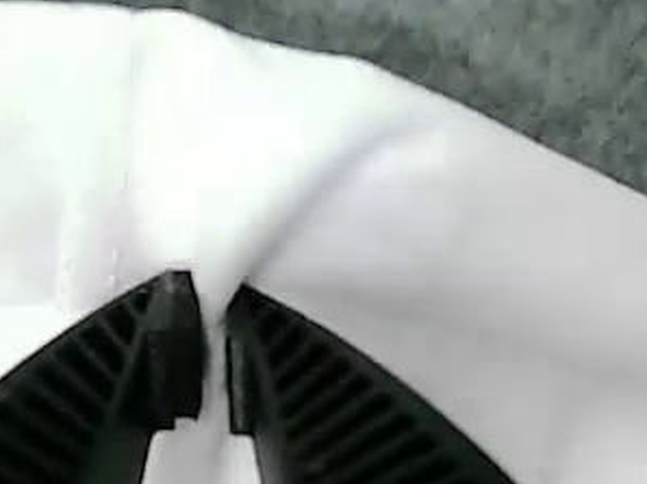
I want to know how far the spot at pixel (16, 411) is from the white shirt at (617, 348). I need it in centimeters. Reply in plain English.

The distance is about 7.9 centimeters.

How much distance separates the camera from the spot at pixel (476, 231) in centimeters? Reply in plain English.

Approximately 12.8 centimeters.

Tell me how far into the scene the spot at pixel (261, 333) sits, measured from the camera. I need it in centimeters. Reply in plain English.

Approximately 11.8 centimeters.

